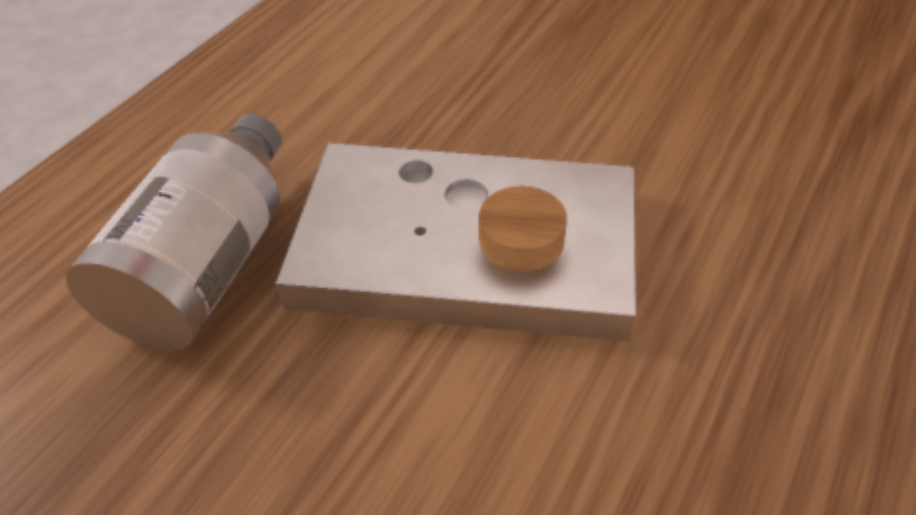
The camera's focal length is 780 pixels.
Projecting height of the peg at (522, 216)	1.9 centimetres
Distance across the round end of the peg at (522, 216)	5.0 centimetres
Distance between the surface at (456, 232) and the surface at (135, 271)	17.3 centimetres
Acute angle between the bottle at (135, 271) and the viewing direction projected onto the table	19 degrees
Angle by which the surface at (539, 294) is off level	0 degrees
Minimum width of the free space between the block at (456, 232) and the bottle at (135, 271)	1.5 centimetres
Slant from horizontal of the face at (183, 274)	56 degrees
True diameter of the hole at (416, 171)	2.1 centimetres
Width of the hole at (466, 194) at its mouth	2.7 centimetres
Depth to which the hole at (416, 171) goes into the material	0.9 centimetres
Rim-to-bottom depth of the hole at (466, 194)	0.6 centimetres
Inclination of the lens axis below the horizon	49 degrees
